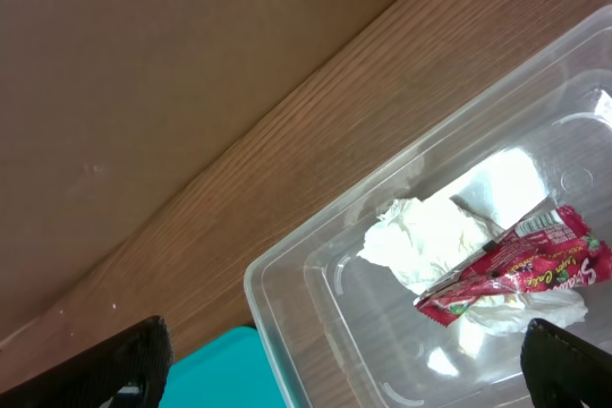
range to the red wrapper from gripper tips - 0.207 m
